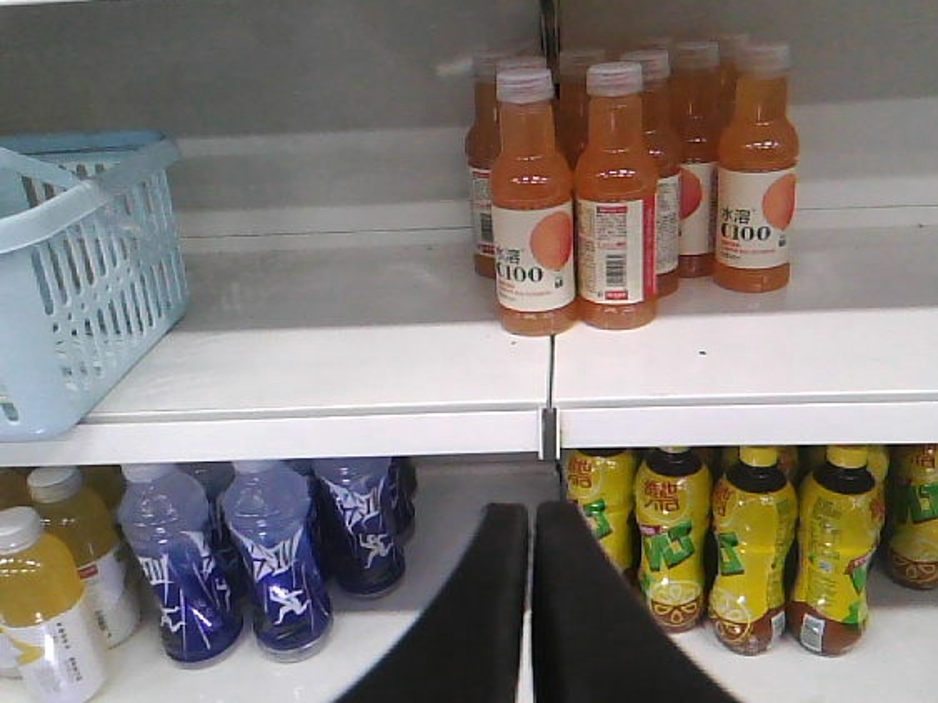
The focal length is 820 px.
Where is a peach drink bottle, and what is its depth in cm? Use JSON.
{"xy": [617, 175], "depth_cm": 60.5}
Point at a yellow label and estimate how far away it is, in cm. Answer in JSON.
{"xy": [753, 523], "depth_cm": 67.0}
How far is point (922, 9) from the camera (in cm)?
75.1
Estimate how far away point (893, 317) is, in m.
0.646
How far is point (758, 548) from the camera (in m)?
0.678
